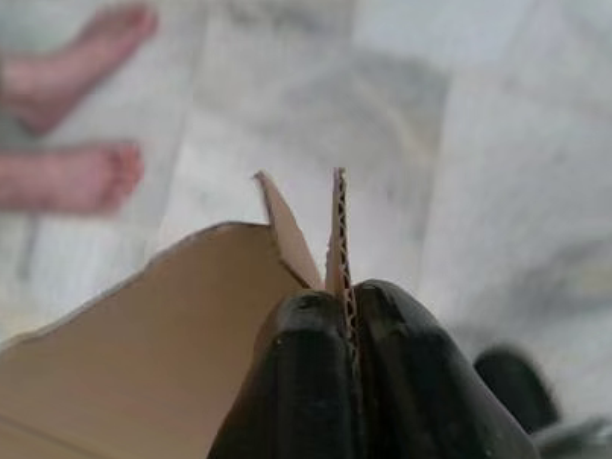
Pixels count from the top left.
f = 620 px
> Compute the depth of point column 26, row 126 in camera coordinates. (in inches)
33.3 in.
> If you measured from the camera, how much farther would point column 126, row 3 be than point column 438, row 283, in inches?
7.8 in.
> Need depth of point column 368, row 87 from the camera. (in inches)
29.1 in.
